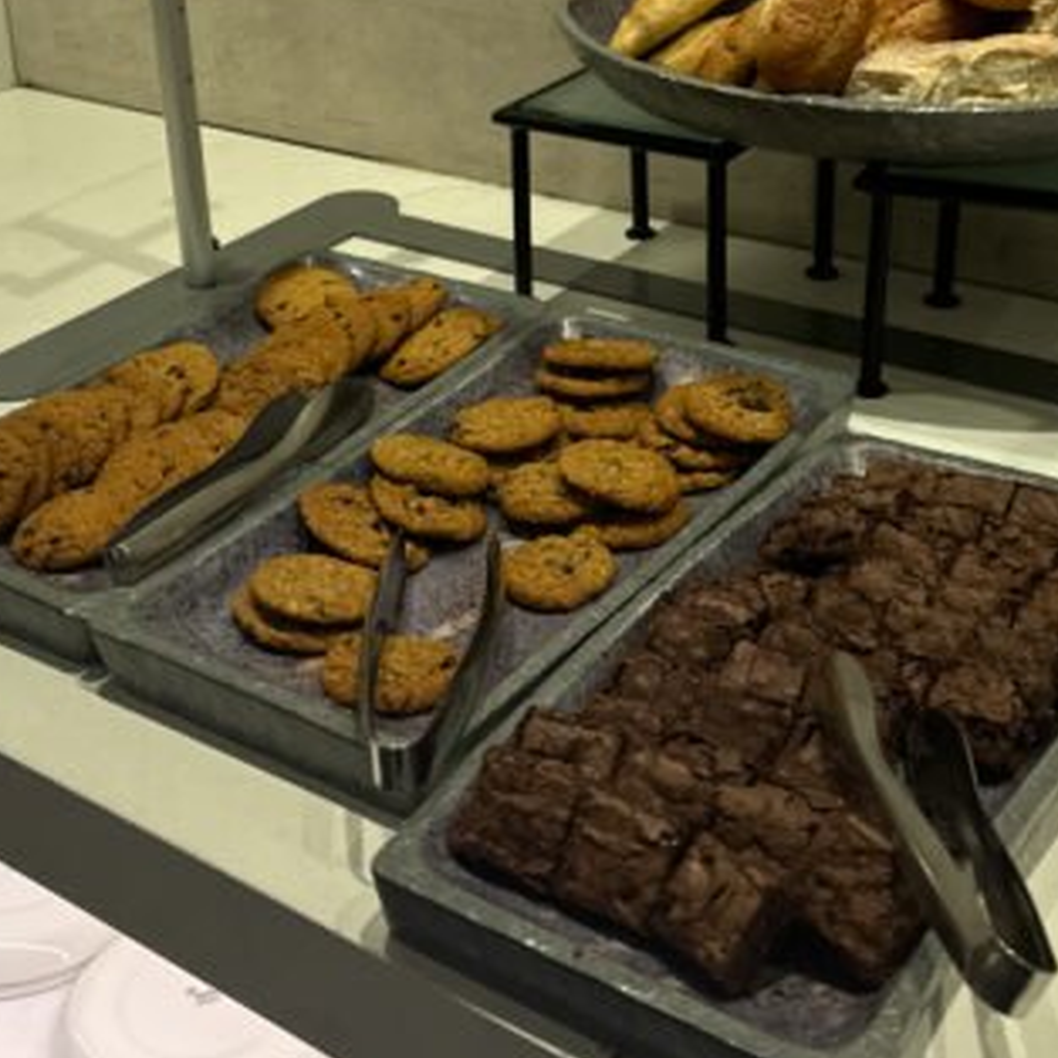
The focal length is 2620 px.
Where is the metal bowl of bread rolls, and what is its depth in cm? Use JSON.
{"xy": [910, 49], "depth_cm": 144.8}
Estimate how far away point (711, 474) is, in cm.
138.1
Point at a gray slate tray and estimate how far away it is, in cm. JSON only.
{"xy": [796, 1012], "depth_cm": 103.9}
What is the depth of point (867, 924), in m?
1.044
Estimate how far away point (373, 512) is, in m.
1.374
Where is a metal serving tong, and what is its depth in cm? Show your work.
Pixel: (944, 839)
Opposite edges: (843, 650), (1032, 1002)
Size in the image = √((1032 − 843)² + (1002 − 650)²) = 400 px
Physical size ≈ 16.1 cm
Depth = focal length × physical size ÷ size in the image = 2620 × 16.1 ÷ 400 = 105.5 cm
